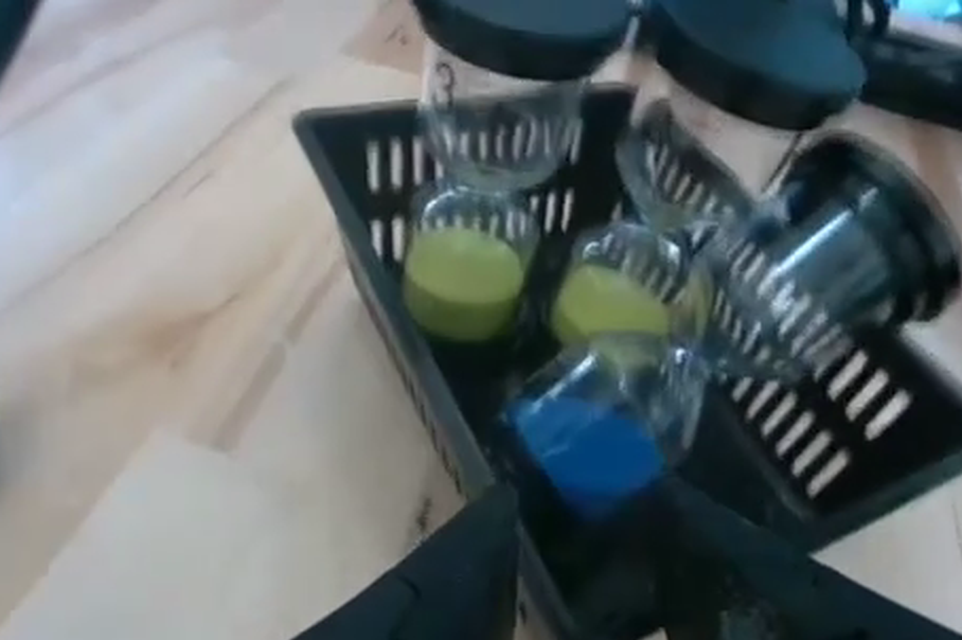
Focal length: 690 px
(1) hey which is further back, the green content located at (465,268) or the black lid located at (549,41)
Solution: The green content
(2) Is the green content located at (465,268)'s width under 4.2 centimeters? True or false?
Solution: True
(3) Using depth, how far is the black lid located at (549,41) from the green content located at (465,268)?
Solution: 2.5 inches
